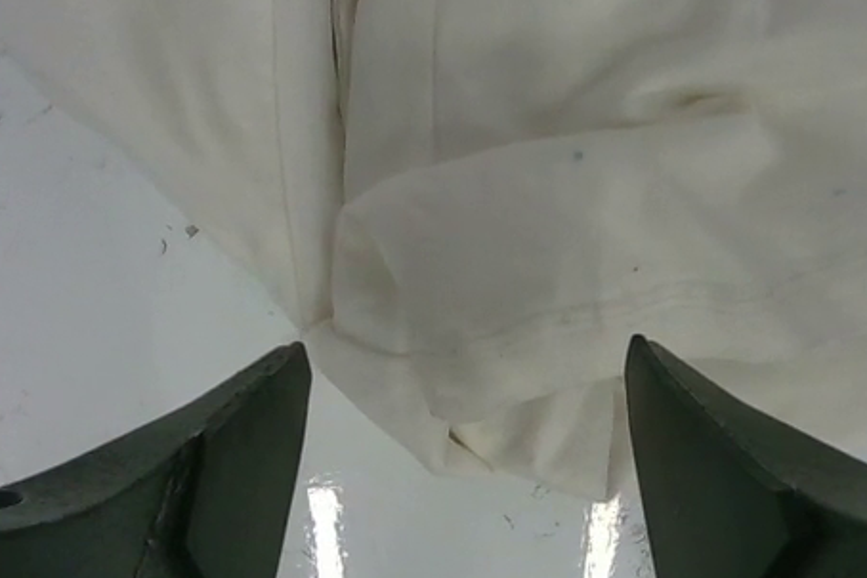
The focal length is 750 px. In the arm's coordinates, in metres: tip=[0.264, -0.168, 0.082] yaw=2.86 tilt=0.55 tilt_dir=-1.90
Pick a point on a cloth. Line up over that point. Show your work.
Cloth: at (526, 90)
Where the gripper would land: (460, 298)
Error right in the picture: about 0.016 m
Error up in the picture: about 0.048 m
Picture right, in the arm's axes = (cos(yaw), sin(yaw)) = (cos(2.86), sin(2.86)) = (-0.961, 0.278)
Picture up, in the arm's axes = (-sin(yaw), cos(yaw)) = (-0.278, -0.961)
Move = error right * picture right + error up * picture up = 0.016 * (-0.961, 0.278) + 0.048 * (-0.278, -0.961) = (-0.029, -0.042) m
Target = tip + move = (0.264, -0.168) + (-0.029, -0.042) = (0.235, -0.210) m
Length of the move = sqrt((-0.029)^2 + (-0.042)^2) = 0.051 m
Lined up before the move (within 0.02 m)? 0.051 >= 0.02, so no
